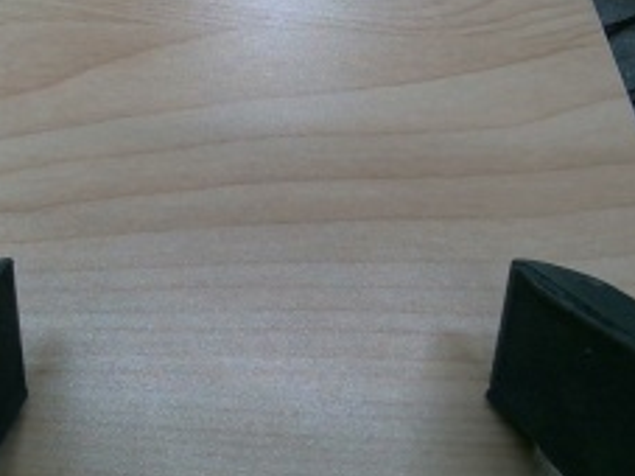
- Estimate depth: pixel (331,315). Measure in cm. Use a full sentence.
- Pixel (331,315) has a depth from the camera of 11.1 cm.
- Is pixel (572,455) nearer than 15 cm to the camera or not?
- yes
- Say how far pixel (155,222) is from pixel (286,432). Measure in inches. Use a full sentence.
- The real-world distance between pixel (155,222) and pixel (286,432) is approximately 1.8 in.
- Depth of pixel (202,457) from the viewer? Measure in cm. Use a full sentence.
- Pixel (202,457) sits 9.5 cm from the camera.
